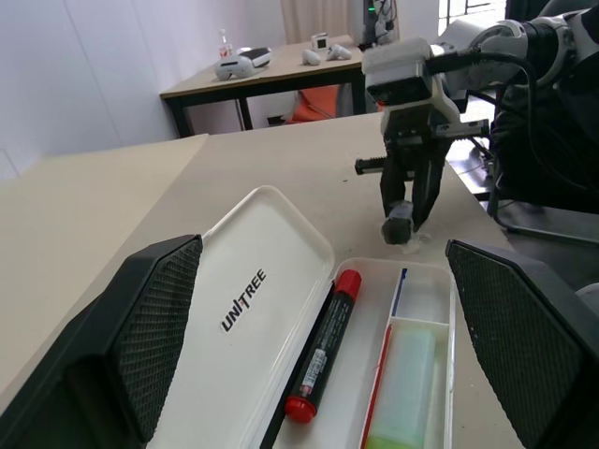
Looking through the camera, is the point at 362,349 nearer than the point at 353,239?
Yes

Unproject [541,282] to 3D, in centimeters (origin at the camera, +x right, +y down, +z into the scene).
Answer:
(4.5, 1.1, 6.8)

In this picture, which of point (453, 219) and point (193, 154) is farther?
point (193, 154)

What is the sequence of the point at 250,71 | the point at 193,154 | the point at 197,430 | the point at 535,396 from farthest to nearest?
1. the point at 250,71
2. the point at 193,154
3. the point at 197,430
4. the point at 535,396

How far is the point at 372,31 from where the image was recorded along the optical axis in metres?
1.542

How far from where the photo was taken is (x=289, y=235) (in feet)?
0.970

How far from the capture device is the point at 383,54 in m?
0.277

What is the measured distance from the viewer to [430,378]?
0.217 metres

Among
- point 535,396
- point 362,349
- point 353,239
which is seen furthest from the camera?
point 353,239

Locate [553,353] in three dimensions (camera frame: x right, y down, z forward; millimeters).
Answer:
(43, 21, 61)

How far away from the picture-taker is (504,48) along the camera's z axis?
32.0 centimetres

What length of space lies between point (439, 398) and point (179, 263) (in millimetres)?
190

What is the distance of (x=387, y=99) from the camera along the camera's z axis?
0.984ft

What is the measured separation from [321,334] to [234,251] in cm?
8.2

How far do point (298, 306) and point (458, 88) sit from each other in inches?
9.90

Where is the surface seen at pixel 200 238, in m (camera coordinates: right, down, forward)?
(-0.028, 0.004, 0.104)

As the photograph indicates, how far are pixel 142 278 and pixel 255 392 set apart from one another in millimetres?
171

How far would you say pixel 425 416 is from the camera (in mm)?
200

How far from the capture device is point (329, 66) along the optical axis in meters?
1.244

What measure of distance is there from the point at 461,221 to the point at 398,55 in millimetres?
175

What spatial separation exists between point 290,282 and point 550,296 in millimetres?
220

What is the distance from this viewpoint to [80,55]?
92.6 centimetres

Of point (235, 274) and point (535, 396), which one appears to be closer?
point (535, 396)
